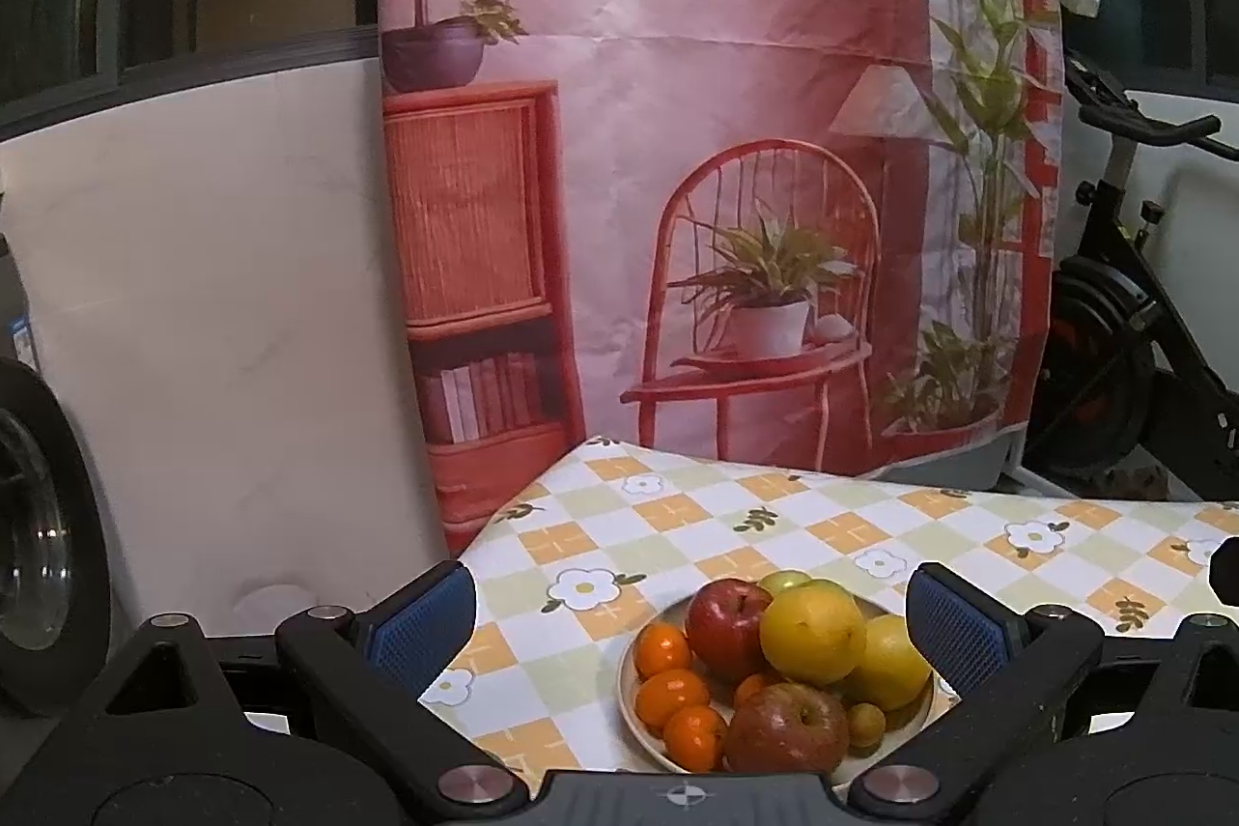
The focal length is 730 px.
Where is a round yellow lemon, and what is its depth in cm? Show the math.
Location: (811, 626)
Opposite edges: (767, 658), (861, 611)
Size in pixels = √((861 - 767)² + (658 - 611)²) = 105 px
Real size ≈ 5.7 cm
Depth = focal length · real size / size in pixels = 730 · 5.7 / 105 = 39.6 cm
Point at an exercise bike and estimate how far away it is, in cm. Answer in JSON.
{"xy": [1128, 378], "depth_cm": 134.2}
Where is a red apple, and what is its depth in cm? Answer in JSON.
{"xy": [726, 609], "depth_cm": 42.7}
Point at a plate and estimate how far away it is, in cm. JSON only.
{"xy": [924, 704], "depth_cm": 39.1}
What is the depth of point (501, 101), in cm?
80.9
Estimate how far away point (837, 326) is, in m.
1.168
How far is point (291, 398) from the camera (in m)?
1.070
